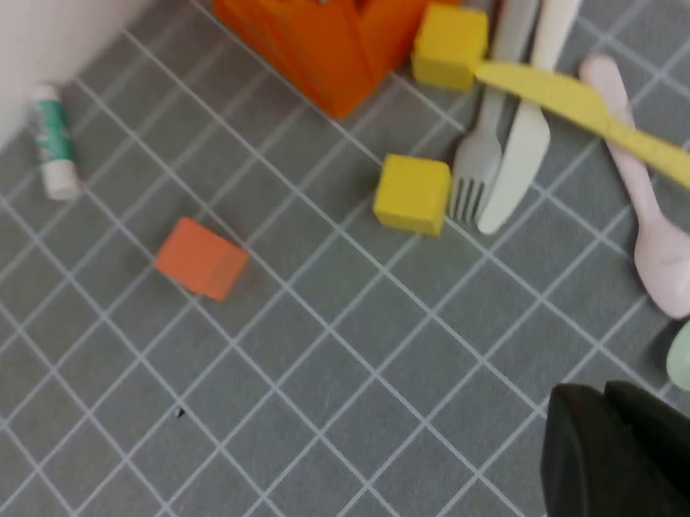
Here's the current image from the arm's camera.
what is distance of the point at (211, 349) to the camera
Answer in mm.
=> I'd estimate 412 mm.
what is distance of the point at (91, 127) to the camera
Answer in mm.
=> I'd estimate 468 mm.
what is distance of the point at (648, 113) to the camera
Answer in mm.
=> I'd estimate 382 mm.
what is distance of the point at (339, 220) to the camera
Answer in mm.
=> I'd estimate 411 mm.
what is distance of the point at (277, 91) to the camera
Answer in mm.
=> I'd estimate 441 mm.
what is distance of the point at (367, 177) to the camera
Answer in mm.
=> I'd estimate 412 mm.
